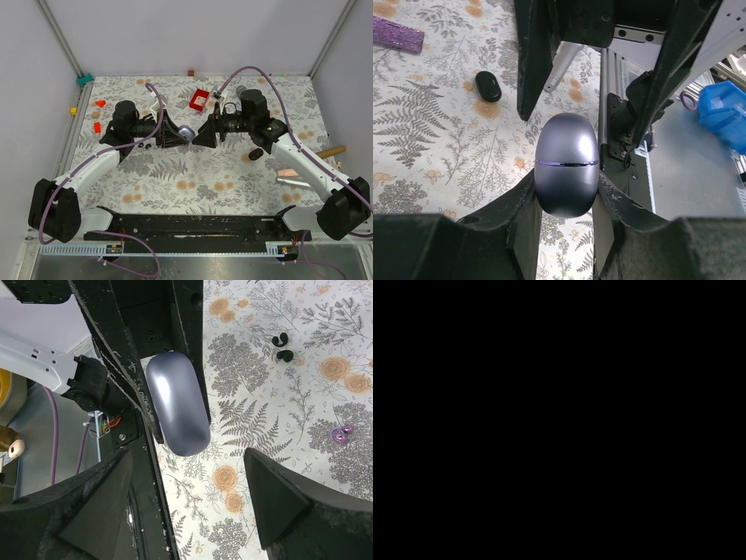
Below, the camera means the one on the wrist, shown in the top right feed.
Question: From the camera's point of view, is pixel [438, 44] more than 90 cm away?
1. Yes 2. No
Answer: 2. No

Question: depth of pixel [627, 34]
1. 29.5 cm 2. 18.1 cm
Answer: 2. 18.1 cm

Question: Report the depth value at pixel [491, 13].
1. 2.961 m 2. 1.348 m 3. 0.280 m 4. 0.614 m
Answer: 4. 0.614 m

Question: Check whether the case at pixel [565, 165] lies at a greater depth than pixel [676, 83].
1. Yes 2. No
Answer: 2. No

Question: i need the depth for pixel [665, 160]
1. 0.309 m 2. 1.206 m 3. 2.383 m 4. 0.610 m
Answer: 4. 0.610 m

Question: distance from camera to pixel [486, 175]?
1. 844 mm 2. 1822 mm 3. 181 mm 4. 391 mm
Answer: 4. 391 mm

